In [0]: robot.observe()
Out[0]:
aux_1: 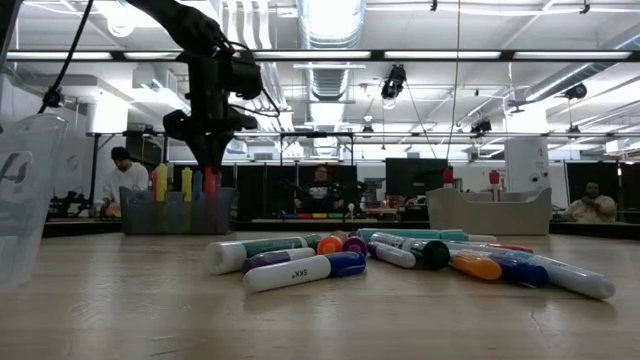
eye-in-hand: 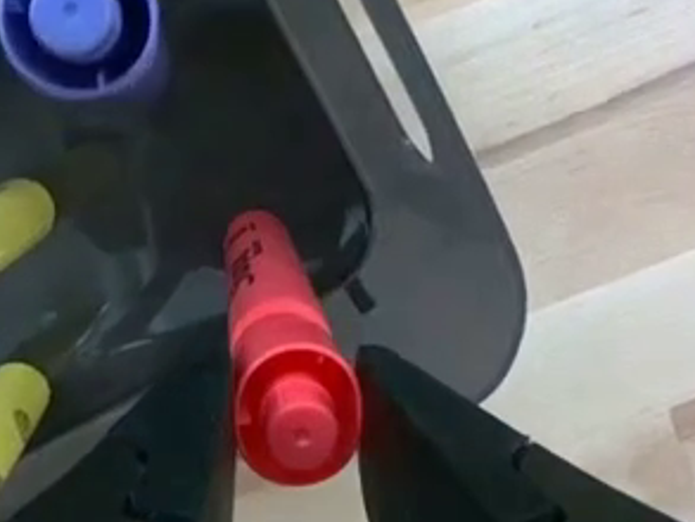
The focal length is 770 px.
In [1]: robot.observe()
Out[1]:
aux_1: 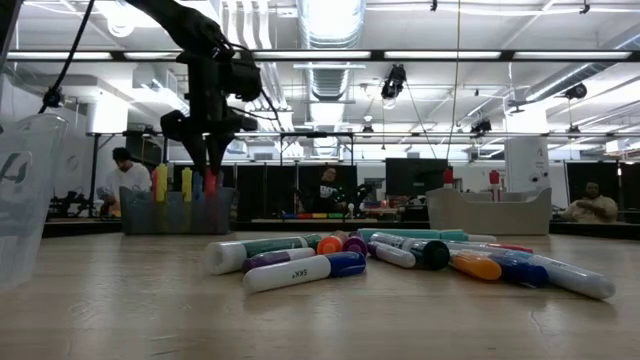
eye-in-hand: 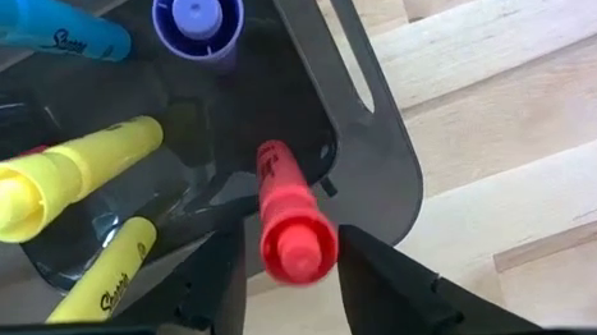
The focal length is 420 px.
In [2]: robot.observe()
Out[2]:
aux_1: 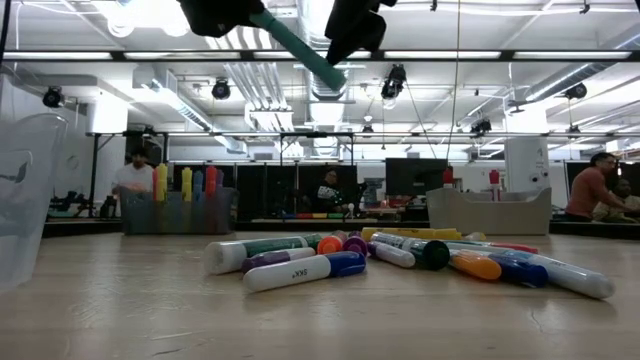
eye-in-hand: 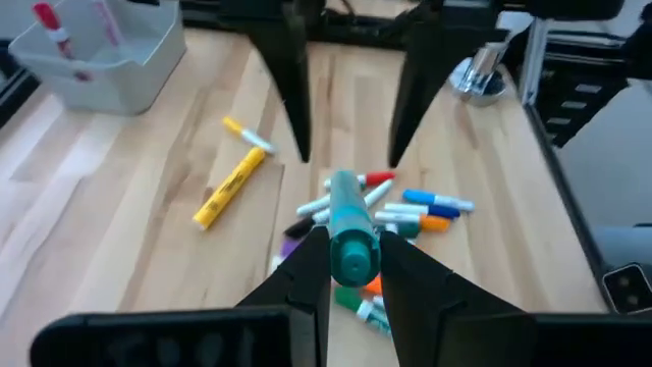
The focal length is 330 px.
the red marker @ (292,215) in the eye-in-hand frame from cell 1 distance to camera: 9.5cm
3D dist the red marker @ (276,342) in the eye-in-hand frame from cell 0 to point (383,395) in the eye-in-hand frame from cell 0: 1.8cm
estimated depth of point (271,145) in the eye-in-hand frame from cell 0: 20.9cm
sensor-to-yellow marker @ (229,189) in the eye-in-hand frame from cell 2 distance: 37.3cm
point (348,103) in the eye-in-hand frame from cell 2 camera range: 49.6cm
